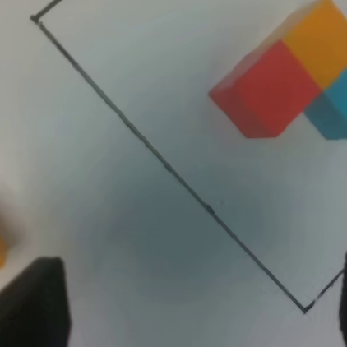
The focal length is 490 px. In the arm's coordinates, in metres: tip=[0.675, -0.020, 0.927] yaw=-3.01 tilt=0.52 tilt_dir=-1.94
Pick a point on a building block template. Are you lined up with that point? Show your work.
Building block template: pixel (304, 67)
Spot straight below the gripper: (108, 223)
Error right in the image ≈ 0.101 m
Error up in the image ≈ 0.085 m
Image right, in the arm's axes = (cos(yaw), sin(yaw)) = (cos(-3.01), sin(-3.01)) = (-0.991, -0.131)
Image up, in the arm's axes = (-sin(yaw), cos(yaw)) = (0.131, -0.991)
Move = error right × image right + error up × image up = 0.101 × (-0.991, -0.131) + 0.085 × (0.131, -0.991) = (-0.089, -0.097) m
New position = tip + move = (0.675, -0.020) + (-0.089, -0.097) = (0.586, -0.117) m
Length of the move = √((-0.089)² + (-0.097)²) = 0.132 m
Lined up (within 0.02 m)? 0.132 ≥ 0.02, so no
